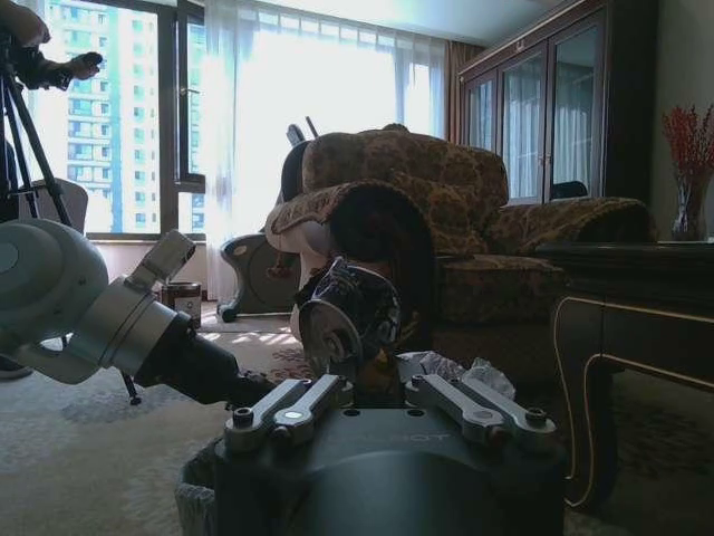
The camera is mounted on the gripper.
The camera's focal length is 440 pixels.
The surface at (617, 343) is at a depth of 2.4 ft.
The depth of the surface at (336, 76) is 11.8 ft.
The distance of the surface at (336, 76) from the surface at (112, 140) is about 5.9 ft.
